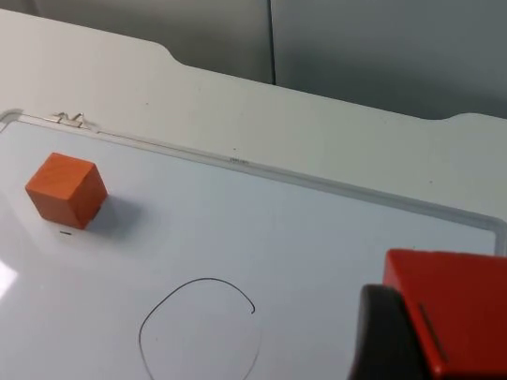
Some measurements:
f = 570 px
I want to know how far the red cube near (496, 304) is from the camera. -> The red cube near (496, 304) sits about 11 centimetres away.
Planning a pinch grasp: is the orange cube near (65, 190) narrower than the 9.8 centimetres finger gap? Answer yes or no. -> yes
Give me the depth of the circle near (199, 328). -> About 51 centimetres.
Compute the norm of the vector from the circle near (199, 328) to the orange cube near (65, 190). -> ~18 centimetres
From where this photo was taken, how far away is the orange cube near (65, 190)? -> It's 55 centimetres away.
